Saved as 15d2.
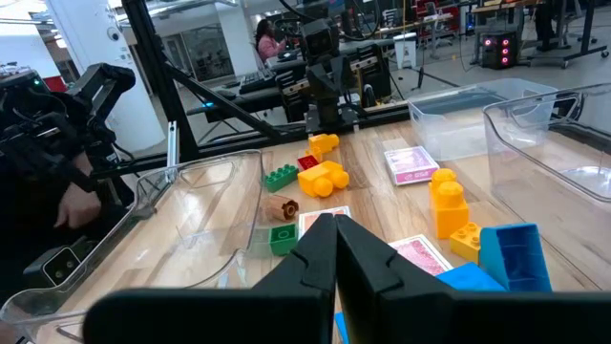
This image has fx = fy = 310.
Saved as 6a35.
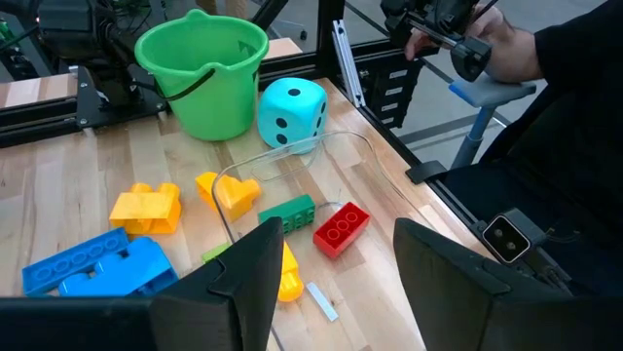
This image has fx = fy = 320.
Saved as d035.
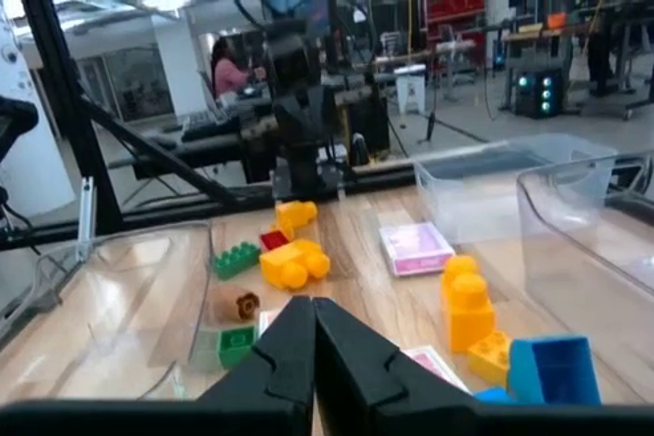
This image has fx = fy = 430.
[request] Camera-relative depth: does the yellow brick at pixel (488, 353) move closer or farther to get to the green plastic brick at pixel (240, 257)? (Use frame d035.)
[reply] farther
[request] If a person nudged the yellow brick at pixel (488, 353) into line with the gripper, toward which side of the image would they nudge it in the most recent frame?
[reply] left
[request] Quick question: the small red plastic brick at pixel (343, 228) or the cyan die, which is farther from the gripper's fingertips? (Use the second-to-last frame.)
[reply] the cyan die
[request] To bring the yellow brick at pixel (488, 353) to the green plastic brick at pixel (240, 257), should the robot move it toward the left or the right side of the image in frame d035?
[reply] left
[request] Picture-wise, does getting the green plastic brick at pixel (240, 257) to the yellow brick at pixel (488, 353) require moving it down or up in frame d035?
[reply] down
